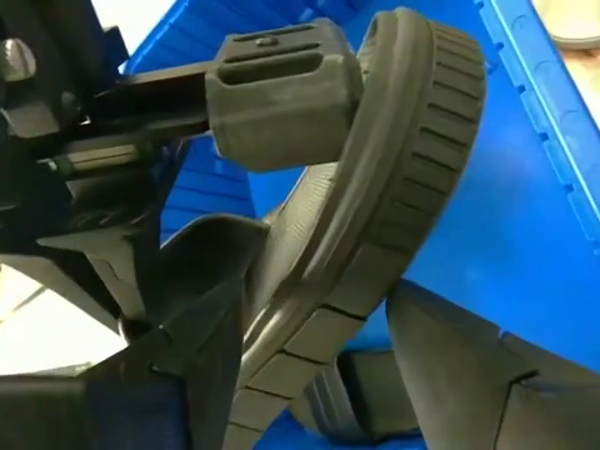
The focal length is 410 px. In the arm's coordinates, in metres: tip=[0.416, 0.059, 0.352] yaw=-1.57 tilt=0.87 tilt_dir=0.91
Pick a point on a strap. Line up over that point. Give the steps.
Strap: pixel (353, 406)
Going straight down, the gripper lands at: (324, 299)
Error right in the image ≈ -0.204 m (as if seen from straight overhead; perspective puts the point's pixel right of the landing spot)
Error up in the image ≈ -0.131 m
Image right, in the arm's axes = (cos(yaw), sin(yaw)) = (cos(-1.57), sin(-1.57)) = (0.001, -1.000)
Image up, in the arm's axes = (-sin(yaw), cos(yaw)) = (1.000, 0.001)
Move = error right · image right + error up · image up = -0.204 · (0.001, -1.000) + (-0.131) · (1.000, 0.001) = (-0.131, 0.204) m
Goal = tip + move = (0.416, 0.059) + (-0.131, 0.204) = (0.285, 0.263) m
Distance to move = √((-0.131)² + 0.204²) = 0.242 m
Lined up before the move (within 0.02 m)? 0.242 ≥ 0.02, so no
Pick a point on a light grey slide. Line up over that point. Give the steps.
Light grey slide: pixel (589, 24)
Going straight down, the gripper lands at: (324, 299)
Error right in the image ≈ 0.041 m
Error up in the image ≈ 0.226 m
Image right, in the arm's axes = (cos(yaw), sin(yaw)) = (cos(-1.57), sin(-1.57)) = (0.001, -1.000)
Image up, in the arm's axes = (-sin(yaw), cos(yaw)) = (1.000, 0.001)
Move = error right · image right + error up · image up = 0.041 · (0.001, -1.000) + 0.226 · (1.000, 0.001) = (0.226, -0.041) m
Goal = tip + move = (0.416, 0.059) + (0.226, -0.041) = (0.642, 0.018) m
Distance to move = √(0.226² + (-0.041)²) = 0.230 m
Lined up before the move (within 0.02 m)? 0.230 ≥ 0.02, so no
